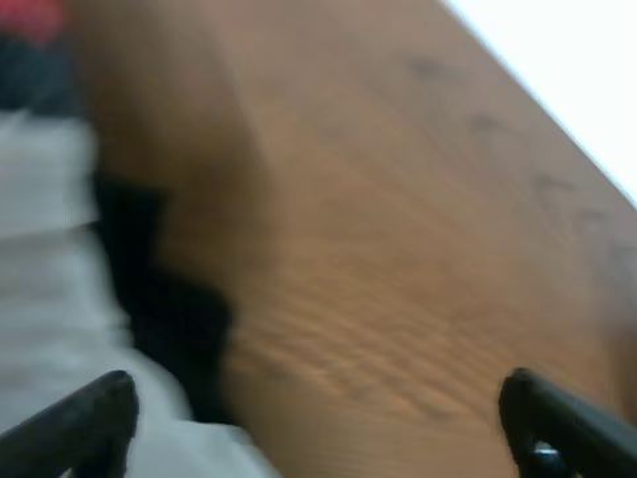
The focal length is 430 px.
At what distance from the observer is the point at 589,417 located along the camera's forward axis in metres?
0.07

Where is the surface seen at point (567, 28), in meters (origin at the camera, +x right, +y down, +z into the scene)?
(0.217, -0.184, 0.373)

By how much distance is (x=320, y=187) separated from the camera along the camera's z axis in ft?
0.86

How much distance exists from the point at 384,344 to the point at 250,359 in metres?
0.10

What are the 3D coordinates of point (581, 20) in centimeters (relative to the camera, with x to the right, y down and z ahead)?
(22.4, -18.5, 36.2)

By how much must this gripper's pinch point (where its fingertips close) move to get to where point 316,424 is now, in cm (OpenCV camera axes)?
(0.0, 6.9, 14.4)

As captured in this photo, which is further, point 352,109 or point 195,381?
point 352,109

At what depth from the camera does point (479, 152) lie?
15.01 inches

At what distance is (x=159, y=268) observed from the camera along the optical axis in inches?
7.74

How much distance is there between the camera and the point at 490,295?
360 millimetres

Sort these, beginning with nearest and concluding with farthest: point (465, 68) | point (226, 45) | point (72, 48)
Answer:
point (72, 48) < point (226, 45) < point (465, 68)

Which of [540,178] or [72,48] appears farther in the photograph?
[540,178]

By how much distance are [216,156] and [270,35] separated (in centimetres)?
8.7

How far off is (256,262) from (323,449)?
11.2 centimetres

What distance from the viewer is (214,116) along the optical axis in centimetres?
22.6

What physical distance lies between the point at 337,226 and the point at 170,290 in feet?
0.36

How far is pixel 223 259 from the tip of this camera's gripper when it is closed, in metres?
0.13

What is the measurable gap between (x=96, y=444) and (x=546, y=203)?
467 mm

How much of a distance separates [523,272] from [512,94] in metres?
0.18

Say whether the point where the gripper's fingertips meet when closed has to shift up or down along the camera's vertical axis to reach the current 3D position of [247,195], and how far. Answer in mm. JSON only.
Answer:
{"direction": "up", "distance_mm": 57}

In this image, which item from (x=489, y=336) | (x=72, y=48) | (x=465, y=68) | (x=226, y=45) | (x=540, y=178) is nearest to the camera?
(x=72, y=48)

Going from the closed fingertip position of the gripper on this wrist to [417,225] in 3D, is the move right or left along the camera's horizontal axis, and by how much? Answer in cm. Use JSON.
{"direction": "right", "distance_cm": 7.3}

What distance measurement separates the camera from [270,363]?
0.23m

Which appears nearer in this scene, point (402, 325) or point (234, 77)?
point (234, 77)

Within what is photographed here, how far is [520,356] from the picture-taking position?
378mm

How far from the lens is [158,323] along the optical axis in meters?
0.19

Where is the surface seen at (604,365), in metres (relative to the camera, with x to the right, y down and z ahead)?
(0.325, 0.144, 0.485)
